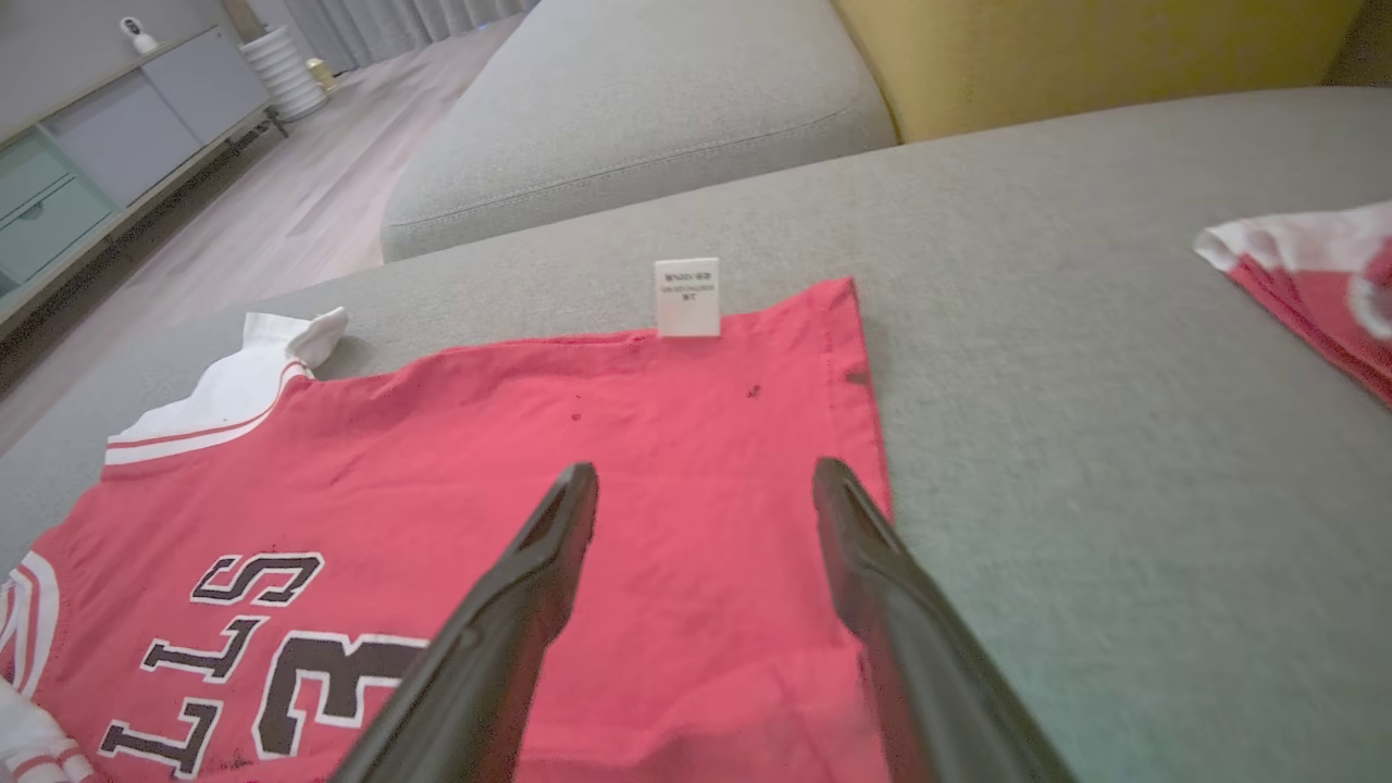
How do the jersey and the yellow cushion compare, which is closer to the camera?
the jersey

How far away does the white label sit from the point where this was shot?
about 0.223m

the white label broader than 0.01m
yes

